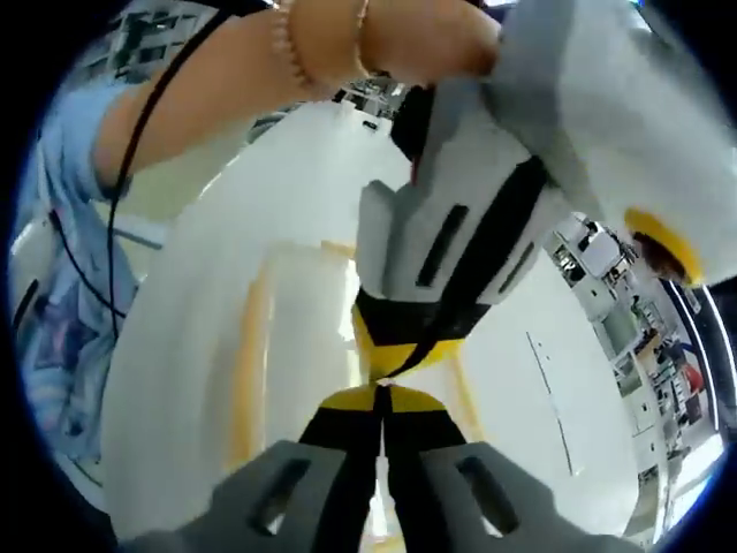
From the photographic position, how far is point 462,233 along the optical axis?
64 millimetres

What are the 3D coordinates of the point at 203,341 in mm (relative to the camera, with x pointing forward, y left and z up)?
(158, 151, -52)

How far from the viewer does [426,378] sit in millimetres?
238

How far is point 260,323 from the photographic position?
19.7 cm

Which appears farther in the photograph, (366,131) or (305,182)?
(366,131)

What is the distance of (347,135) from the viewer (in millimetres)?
745

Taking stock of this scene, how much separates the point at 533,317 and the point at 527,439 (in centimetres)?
29.0

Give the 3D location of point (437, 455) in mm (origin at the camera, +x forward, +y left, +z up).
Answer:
(53, -15, -49)

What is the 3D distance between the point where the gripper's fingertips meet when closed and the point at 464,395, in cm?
15.9

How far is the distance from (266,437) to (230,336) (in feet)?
0.293

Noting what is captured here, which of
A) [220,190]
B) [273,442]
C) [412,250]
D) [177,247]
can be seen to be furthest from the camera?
[220,190]

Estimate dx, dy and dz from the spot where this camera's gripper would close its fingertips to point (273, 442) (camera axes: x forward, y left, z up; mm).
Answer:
(8, 92, -65)

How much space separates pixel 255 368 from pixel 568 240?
9.300ft

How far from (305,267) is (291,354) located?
0.107 meters

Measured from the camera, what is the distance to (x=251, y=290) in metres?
0.214

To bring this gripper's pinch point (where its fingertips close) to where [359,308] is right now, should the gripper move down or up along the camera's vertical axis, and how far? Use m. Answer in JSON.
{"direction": "up", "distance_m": 0.045}

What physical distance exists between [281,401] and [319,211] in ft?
0.911

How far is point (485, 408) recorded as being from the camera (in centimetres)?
24.0

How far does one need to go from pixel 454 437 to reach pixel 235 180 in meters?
0.417

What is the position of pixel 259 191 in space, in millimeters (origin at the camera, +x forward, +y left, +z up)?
(320, 189, 135)

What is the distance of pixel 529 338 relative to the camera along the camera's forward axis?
0.387 meters

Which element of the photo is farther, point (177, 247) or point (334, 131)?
point (334, 131)

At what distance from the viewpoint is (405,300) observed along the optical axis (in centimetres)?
7.5

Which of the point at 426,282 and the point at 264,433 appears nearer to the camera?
the point at 426,282

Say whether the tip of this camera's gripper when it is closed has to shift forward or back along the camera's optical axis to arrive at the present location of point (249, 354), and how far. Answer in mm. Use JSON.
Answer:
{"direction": "forward", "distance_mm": 46}

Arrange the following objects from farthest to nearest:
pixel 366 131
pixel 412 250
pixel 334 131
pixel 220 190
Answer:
1. pixel 366 131
2. pixel 334 131
3. pixel 220 190
4. pixel 412 250

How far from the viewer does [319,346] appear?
0.211 metres
